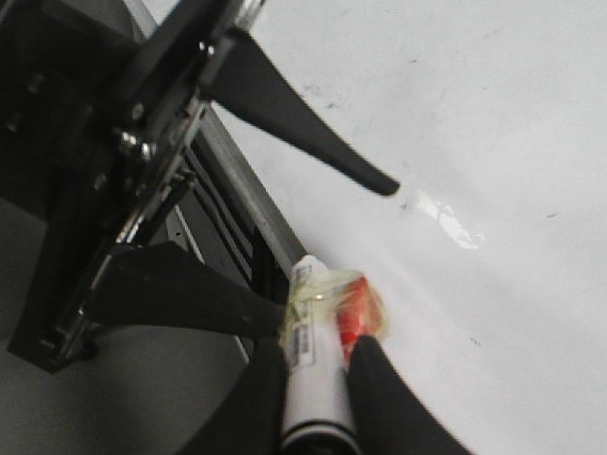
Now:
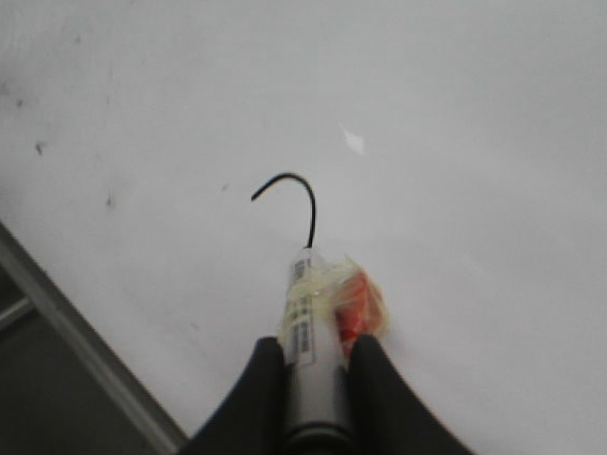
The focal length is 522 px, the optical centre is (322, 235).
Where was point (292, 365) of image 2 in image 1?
on the gripper
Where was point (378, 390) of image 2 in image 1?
on the gripper
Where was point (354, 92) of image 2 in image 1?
out of view
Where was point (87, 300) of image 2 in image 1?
hidden
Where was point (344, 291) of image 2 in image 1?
moved
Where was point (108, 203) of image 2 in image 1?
[403, 207]
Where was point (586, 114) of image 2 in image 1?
out of view
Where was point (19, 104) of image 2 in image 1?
[330, 105]
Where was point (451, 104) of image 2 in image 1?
out of view
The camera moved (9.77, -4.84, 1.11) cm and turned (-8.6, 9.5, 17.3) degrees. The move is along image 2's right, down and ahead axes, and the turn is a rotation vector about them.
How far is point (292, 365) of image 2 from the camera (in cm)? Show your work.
Match in image 1: it moves with the camera, so can't triangulate
Depth ≈ 10.2 cm
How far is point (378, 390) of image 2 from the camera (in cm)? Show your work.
Match in image 1: it moves with the camera, so can't triangulate
Depth ≈ 8.9 cm
